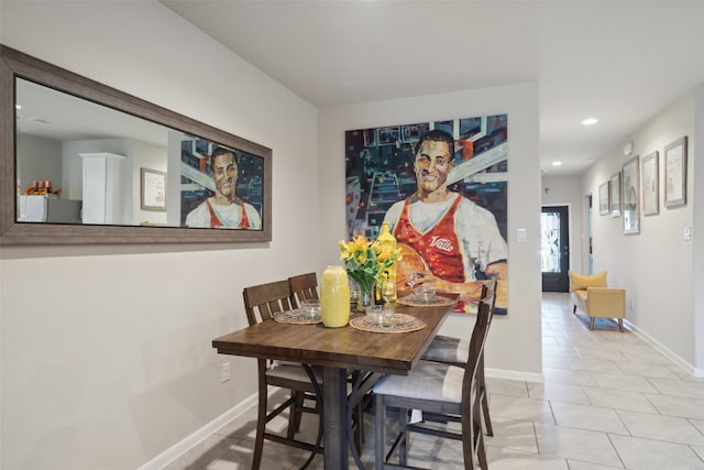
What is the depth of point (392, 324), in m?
1.882
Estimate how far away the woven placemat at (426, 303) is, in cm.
254.1
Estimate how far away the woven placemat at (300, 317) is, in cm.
205.5
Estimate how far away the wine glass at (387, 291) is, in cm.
225.4
